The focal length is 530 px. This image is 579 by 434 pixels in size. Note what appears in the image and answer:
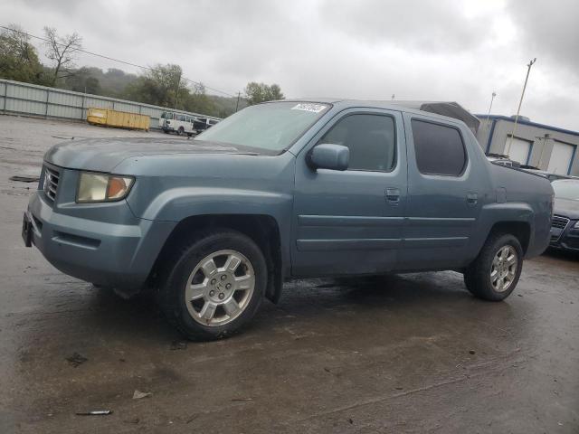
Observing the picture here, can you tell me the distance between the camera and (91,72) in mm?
69438

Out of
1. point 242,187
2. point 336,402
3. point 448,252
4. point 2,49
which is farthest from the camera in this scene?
point 2,49

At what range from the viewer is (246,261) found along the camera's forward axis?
3707 millimetres

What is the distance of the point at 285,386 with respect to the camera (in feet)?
10.5

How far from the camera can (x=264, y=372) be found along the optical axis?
3.34 m

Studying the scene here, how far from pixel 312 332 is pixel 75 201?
201 centimetres

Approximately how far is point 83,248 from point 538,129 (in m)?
50.0

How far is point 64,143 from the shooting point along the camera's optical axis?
392 cm

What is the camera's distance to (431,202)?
4.74 m

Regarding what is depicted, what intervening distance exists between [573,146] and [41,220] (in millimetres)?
54043

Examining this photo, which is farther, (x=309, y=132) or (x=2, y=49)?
(x=2, y=49)

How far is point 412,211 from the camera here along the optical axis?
4.60 metres

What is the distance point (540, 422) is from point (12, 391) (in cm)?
297

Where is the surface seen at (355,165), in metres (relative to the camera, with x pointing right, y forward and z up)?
(0.54, 4.30, 0.42)

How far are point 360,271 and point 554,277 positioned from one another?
4646 millimetres

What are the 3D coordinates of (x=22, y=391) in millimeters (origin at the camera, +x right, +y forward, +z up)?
(-1386, 2740, -908)

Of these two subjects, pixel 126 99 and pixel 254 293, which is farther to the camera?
pixel 126 99

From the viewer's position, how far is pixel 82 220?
10.7 ft

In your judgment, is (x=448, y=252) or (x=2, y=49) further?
(x=2, y=49)

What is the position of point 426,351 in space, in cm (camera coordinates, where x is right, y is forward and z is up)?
(105, 405, -103)

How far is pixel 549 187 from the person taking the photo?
6191 millimetres

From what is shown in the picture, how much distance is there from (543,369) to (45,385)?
344 cm

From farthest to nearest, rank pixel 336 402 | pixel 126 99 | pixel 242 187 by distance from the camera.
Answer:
pixel 126 99 > pixel 242 187 > pixel 336 402
